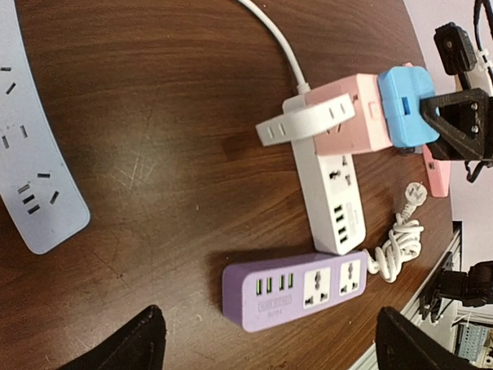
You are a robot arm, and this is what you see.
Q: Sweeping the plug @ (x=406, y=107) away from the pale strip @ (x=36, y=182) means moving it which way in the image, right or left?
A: right
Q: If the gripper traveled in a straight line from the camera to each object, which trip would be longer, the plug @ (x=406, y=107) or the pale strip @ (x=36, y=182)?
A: the plug
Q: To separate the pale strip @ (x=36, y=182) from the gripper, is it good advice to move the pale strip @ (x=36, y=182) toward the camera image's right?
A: no
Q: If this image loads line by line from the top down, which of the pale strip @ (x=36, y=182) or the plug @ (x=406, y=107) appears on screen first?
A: the plug
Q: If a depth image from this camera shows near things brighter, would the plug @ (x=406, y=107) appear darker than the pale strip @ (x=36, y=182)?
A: yes
